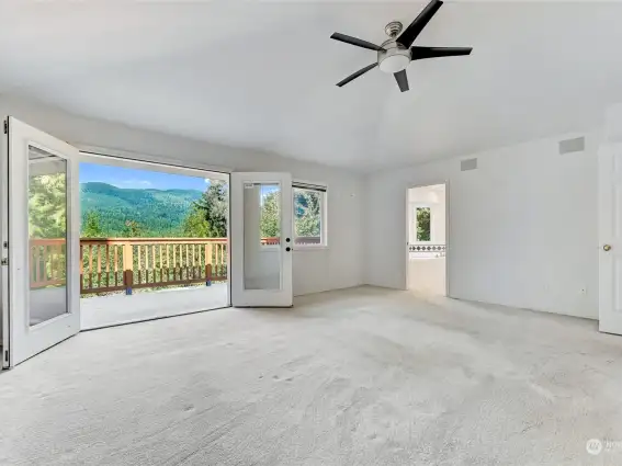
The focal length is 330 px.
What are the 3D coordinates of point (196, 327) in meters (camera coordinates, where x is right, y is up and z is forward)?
(-1.33, -1.10, 3.82)

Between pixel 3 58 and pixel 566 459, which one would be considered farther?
pixel 3 58

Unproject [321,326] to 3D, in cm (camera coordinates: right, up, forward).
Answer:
(13, -109, 380)

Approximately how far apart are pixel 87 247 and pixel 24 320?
10.9 feet

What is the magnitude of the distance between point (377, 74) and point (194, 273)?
541 cm

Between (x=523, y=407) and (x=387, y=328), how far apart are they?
5.85 ft

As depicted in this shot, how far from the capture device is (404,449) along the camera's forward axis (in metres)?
1.59

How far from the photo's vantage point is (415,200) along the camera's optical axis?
8.72 meters

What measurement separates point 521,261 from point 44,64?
5914mm

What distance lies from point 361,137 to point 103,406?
4.39 metres

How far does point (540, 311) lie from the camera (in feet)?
14.5

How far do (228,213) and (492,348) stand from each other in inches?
146

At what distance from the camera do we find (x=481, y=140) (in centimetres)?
470

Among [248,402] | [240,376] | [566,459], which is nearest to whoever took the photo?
[566,459]

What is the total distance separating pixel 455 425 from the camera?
177 cm

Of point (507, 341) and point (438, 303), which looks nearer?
point (507, 341)

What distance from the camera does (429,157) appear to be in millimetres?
5555

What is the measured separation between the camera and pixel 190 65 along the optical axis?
9.98 feet

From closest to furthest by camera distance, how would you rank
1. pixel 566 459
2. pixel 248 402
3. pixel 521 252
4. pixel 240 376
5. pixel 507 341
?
1. pixel 566 459
2. pixel 248 402
3. pixel 240 376
4. pixel 507 341
5. pixel 521 252

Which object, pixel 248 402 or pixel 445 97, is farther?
pixel 445 97

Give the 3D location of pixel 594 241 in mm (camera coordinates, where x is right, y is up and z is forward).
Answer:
(3536, -110, 4012)

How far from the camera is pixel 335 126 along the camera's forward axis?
458 cm

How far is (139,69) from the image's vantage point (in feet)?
9.83
